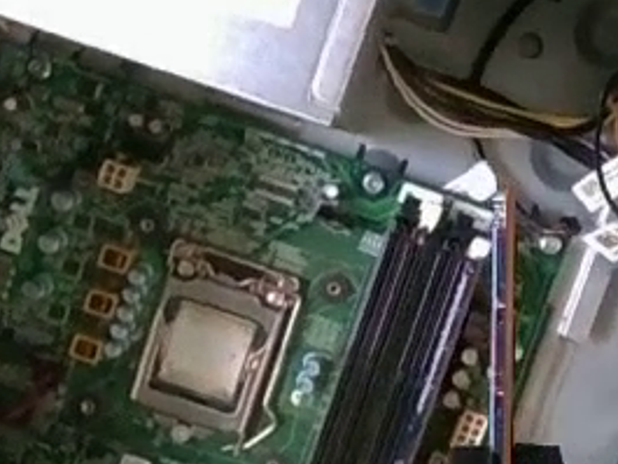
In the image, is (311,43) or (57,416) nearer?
(311,43)

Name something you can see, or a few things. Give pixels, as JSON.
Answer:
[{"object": "ram", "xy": [495, 336]}]

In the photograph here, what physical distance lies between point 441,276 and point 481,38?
0.309ft

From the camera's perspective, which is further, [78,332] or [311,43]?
[78,332]

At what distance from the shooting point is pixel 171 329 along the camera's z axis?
36.1 cm

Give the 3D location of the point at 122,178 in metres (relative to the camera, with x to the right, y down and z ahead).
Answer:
(-0.068, -0.020, 0.351)

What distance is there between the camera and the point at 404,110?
0.359m

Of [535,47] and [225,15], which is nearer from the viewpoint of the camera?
[225,15]

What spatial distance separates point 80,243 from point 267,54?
7.04 inches

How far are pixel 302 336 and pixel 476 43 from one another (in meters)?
0.133

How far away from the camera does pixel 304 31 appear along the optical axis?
209 mm

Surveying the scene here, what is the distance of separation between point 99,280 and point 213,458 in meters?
0.082

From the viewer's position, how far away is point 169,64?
0.213m

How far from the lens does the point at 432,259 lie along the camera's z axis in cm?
34.8

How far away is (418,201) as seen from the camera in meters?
0.335

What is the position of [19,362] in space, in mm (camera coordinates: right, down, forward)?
(-110, 50, 373)

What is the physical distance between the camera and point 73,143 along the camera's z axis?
0.363m

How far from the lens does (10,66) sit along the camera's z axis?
361 millimetres
